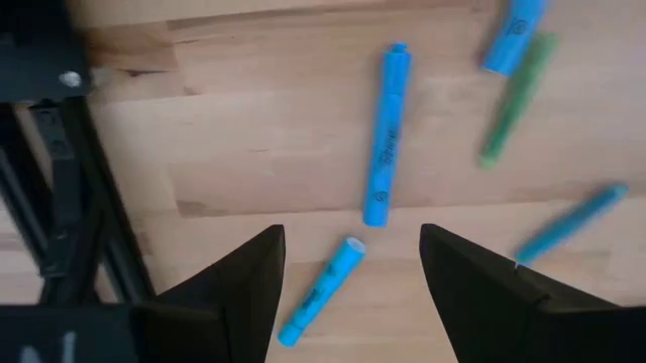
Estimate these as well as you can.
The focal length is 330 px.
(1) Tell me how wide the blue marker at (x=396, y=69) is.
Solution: Approximately 0.017 m
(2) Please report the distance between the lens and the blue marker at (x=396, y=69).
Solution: Approximately 0.198 m
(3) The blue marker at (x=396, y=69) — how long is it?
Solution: Approximately 0.125 m
